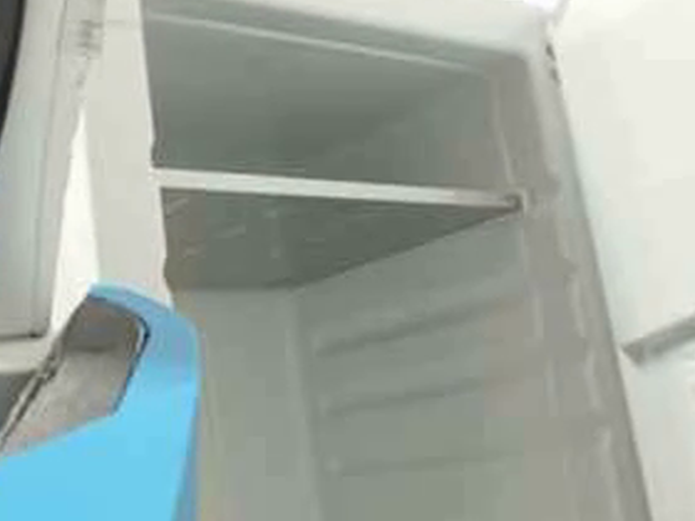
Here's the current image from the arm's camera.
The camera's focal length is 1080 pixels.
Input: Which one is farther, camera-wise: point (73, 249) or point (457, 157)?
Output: point (457, 157)
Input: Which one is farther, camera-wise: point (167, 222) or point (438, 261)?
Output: point (438, 261)
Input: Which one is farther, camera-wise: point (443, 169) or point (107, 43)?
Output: point (443, 169)
